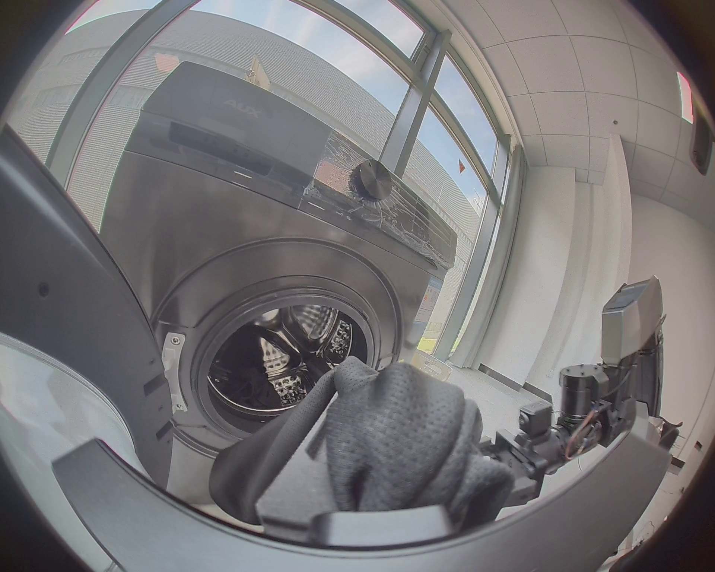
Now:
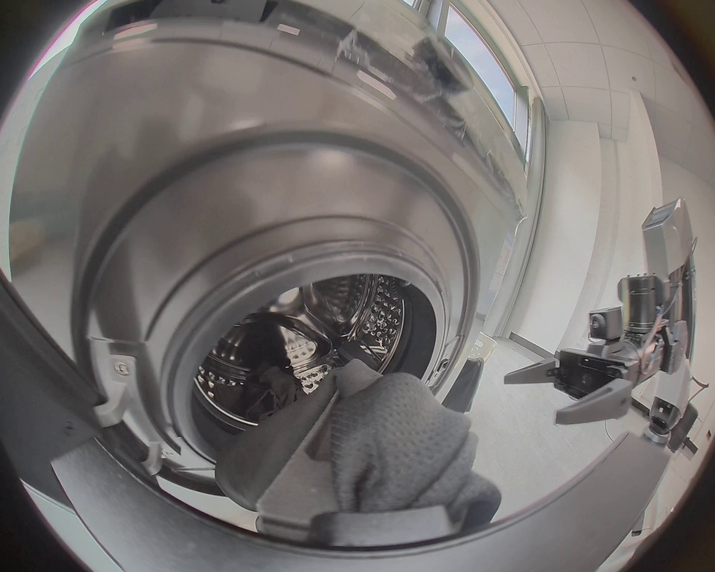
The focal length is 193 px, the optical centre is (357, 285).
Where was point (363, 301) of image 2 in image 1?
[330, 324]
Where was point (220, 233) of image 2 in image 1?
[243, 282]
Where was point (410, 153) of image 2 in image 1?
[340, 244]
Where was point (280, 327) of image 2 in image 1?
[261, 339]
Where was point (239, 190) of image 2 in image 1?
[254, 264]
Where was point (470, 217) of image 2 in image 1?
[388, 273]
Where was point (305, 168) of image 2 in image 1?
[284, 256]
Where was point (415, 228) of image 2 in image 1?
[345, 282]
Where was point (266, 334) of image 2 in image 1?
[249, 343]
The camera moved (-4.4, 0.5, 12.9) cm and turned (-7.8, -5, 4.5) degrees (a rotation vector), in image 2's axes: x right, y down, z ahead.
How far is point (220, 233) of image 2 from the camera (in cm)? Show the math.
Match in image 1: (243, 282)
Lens distortion: too large to triangulate
Estimated depth ≈ 8.6 cm
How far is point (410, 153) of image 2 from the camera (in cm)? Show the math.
Match in image 1: (340, 244)
Lens distortion: too large to triangulate
Estimated depth ≈ 11.7 cm
